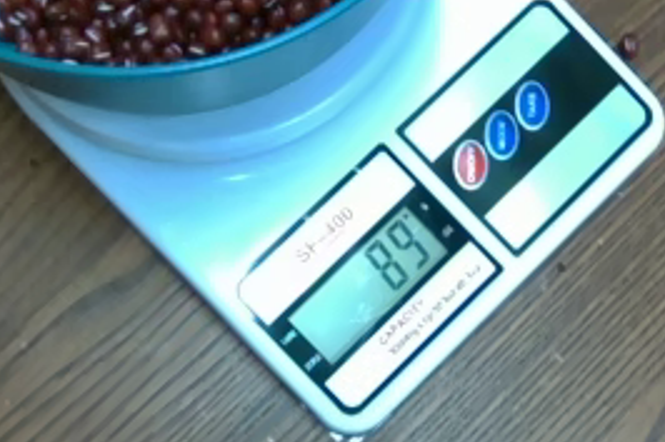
* **longest side of the display near 391,260 (inches):** 2
* **camera-to-display near 391,260 distance (inches):** 10
